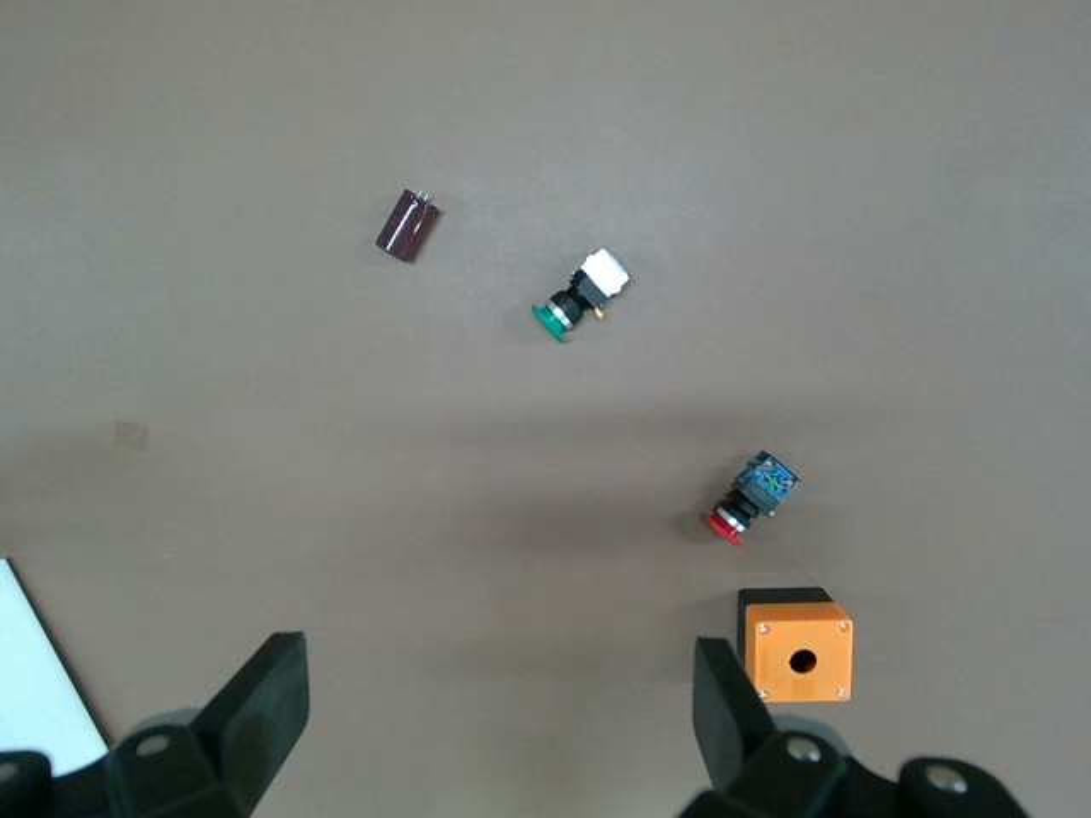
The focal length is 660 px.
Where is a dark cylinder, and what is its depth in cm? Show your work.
Pixel: (415, 213)
Edge pixels: (391, 255), (426, 194)
Span in the image = √((426 − 391)² + (255 − 194)²) = 70 px
Physical span ≈ 5.6 cm
Distance = focal length × physical span ÷ span in the image = 660 × 5.6 ÷ 70 = 52.8 cm
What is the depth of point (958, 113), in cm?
51.4
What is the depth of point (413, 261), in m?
0.555
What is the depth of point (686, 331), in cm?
55.3
